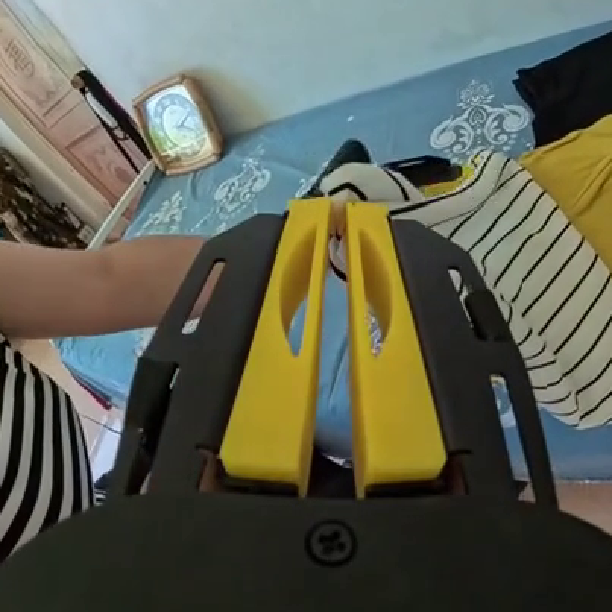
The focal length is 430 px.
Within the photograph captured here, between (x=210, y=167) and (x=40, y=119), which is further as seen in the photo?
(x=40, y=119)

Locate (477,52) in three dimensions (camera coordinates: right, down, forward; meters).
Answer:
(0.553, -0.794, 1.116)

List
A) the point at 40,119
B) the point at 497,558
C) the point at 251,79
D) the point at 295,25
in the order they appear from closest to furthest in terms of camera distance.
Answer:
1. the point at 497,558
2. the point at 295,25
3. the point at 251,79
4. the point at 40,119

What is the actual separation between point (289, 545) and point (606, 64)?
3.903 feet

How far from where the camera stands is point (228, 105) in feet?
5.357

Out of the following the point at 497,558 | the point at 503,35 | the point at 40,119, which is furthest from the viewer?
the point at 40,119

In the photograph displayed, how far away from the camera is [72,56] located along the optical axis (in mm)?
1701

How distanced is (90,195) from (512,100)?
2893 mm

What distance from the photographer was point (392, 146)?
1113 millimetres

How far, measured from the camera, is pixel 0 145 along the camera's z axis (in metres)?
2.479

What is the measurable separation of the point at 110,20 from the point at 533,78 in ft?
5.456

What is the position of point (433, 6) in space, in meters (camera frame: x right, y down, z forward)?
(0.388, -0.898, 1.035)

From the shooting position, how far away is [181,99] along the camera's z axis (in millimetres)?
1596

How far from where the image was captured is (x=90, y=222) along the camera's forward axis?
2979 mm

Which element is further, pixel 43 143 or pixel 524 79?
pixel 43 143

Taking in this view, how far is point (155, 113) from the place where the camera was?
171.3 cm

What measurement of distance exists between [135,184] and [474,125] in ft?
4.957

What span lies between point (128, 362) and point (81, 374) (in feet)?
1.075

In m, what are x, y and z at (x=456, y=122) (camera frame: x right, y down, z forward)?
(0.407, -0.485, 1.017)

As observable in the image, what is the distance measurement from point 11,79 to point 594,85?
9.784ft

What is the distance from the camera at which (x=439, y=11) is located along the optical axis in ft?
3.418

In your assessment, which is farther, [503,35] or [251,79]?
[251,79]

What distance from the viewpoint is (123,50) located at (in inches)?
60.71
